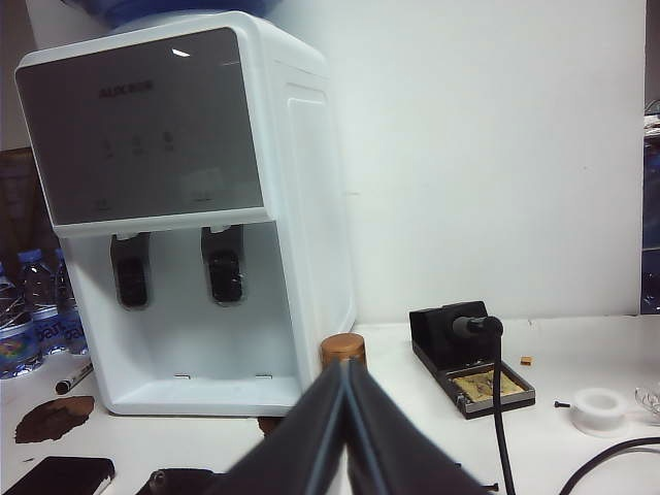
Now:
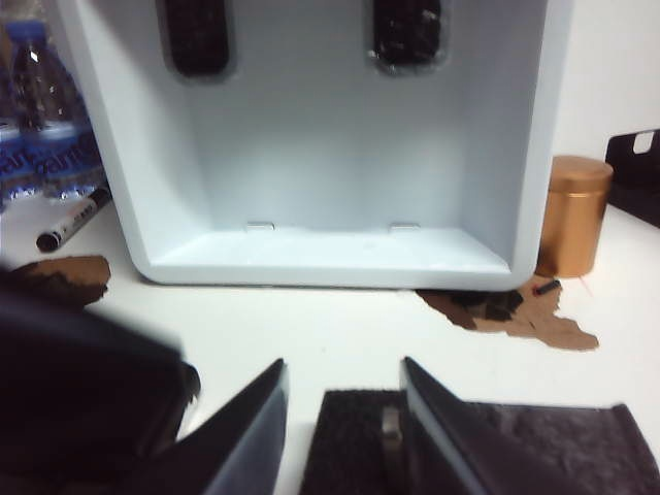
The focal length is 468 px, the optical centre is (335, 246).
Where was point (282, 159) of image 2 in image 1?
[188, 339]
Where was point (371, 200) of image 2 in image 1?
[240, 361]
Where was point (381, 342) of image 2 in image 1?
[221, 449]
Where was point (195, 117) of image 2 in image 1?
[142, 317]
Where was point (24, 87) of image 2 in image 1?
[62, 284]
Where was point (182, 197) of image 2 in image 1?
[134, 361]
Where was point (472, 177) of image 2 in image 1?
[285, 350]
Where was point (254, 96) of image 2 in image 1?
[169, 308]
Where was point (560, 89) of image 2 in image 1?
[293, 314]
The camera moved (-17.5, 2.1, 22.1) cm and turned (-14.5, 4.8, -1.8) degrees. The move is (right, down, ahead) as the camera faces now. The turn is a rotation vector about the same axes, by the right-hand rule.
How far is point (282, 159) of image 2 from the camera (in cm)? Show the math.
Same point in image 1: (188, 339)
Lens distortion: small
Without the rotation = (188, 339) rotated by (14.5, -4.8, 1.8) degrees = (145, 215)
Disparity in x = 145 - 282 = -137 px
Pixels from centre = 145 - 335 = -190 px
Depth = (focal length × move right - pixels from centre × move ahead) / disparity = (468 × (-17.5) - (-190) × 22.1) / (-137) = (-8190 - (-4199)) / (-137) = -3991 / (-137) = 29.1 cm
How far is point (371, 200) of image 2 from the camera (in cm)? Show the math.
Same point in image 1: (240, 361)
Lens distortion: small
Without the rotation = (240, 361) rotated by (14.5, -4.8, 1.8) degrees = (200, 238)
Disparity in x = 200 - 371 = -171 px
Pixels from centre = 200 - 335 = -135 px
Depth = (focal length × move right - pixels from centre × move ahead) / disparity = (468 × (-17.5) - (-135) × 22.1) / (-171) = (-8190 - (-2983.5)) / (-171) = -5206.5 / (-171) = 30.4 cm
